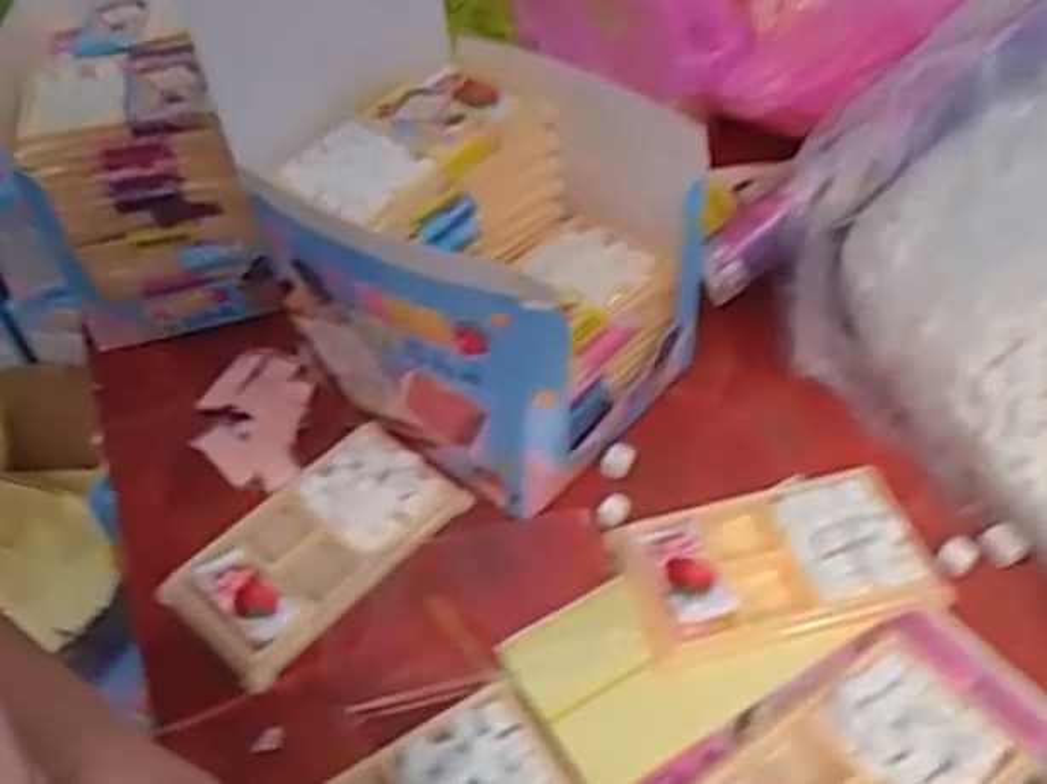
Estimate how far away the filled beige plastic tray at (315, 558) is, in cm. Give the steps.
Opposite edges: (208, 646), (421, 456)
True size ≈ 14.1 cm
Size in pixels = √((421 − 208)² + (646 − 456)²) = 285 px
Focal length ≈ 1010 px
Depth = focal length × true size ÷ size in pixels = 1010 × 14.1 ÷ 285 = 50.0 cm
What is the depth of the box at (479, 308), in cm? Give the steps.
Opposite edges: (247, 176), (553, 497)
True size ≈ 22.9 cm
Size in pixels = √((553 − 247)² + (497 − 176)²) = 443 px
Depth = focal length × true size ÷ size in pixels = 1010 × 22.9 ÷ 443 = 52.2 cm
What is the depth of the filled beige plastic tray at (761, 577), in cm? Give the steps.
Opposite edges: (633, 595), (916, 531)
True size ≈ 13.4 cm
Size in pixels = √((916 − 633)² + (595 − 531)²) = 290 px
Depth = focal length × true size ÷ size in pixels = 1010 × 13.4 ÷ 290 = 46.7 cm
